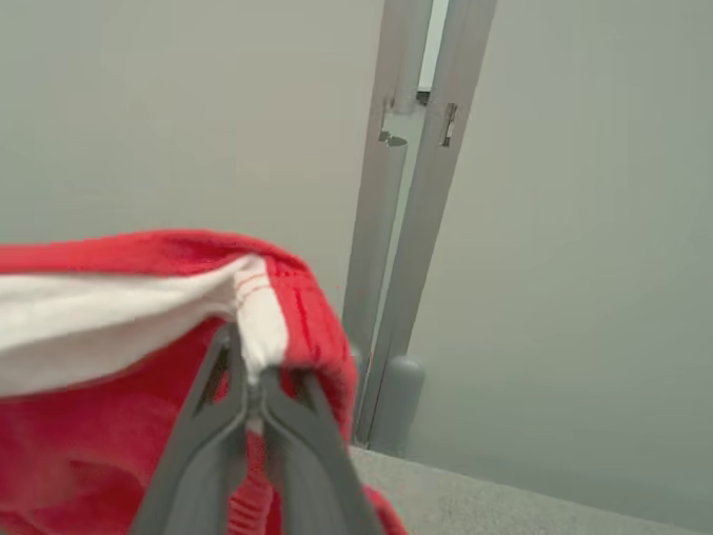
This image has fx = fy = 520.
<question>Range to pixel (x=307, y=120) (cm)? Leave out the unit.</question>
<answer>47.2</answer>
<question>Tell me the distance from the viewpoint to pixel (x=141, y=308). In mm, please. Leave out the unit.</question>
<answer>100</answer>
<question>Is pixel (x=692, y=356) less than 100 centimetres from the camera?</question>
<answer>Yes</answer>
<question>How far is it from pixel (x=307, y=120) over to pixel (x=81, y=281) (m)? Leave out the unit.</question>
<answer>0.394</answer>
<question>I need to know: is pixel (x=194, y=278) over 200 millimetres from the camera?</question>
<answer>No</answer>
